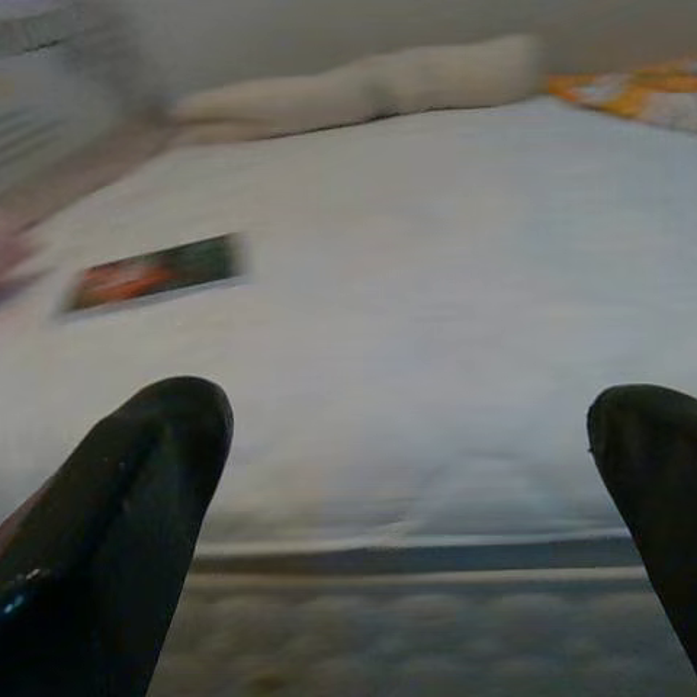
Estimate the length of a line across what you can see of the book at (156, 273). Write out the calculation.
Actual size ≈ 20.2 cm
Opposite edges: (69, 294), (240, 254)
Size in the image = sqrt((240 - 69)^2 + (294 - 254)^2) = 176 px
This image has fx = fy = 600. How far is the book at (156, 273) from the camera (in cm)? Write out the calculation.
Depth = focal length * actual size / size in the image = 600 * 20.2 / 176 = 68.9 cm
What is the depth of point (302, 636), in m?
0.426
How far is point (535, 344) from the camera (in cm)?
48.1
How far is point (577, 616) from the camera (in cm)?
39.8
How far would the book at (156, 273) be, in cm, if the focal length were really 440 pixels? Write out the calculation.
Depth = focal length * actual size / size in the image = 440 * 20.2 / 176 = 50.5 cm
